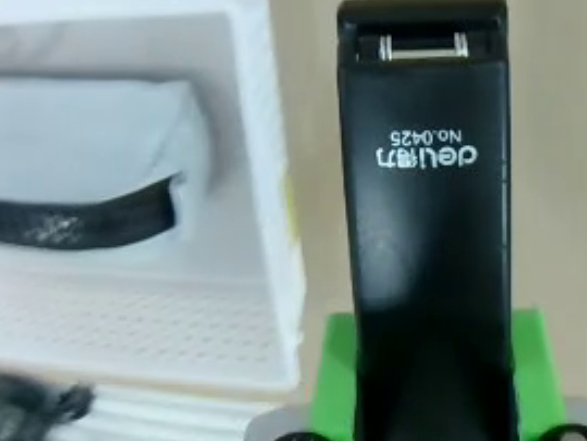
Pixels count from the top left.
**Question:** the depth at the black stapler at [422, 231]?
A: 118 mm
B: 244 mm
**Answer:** A

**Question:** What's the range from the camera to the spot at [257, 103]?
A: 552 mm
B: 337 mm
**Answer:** B

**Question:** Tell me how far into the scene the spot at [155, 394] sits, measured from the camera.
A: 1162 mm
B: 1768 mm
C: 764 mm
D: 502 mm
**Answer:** C

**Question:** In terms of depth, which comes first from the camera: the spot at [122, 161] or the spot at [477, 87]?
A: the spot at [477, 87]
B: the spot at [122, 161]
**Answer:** A

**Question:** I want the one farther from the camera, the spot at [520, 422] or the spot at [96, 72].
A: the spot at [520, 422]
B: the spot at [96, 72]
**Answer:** B

